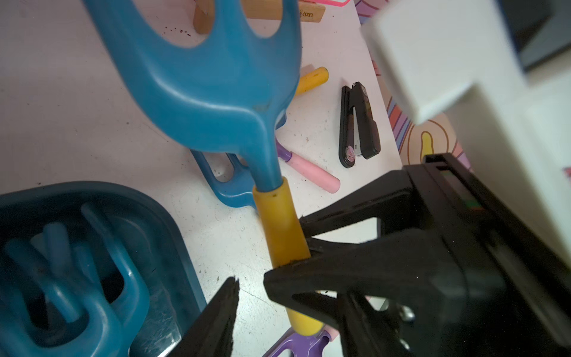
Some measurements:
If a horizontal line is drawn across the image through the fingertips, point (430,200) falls above it.
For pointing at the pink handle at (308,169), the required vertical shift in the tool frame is down.
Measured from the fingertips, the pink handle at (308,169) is 0.21 meters away.
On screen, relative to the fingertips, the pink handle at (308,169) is higher.
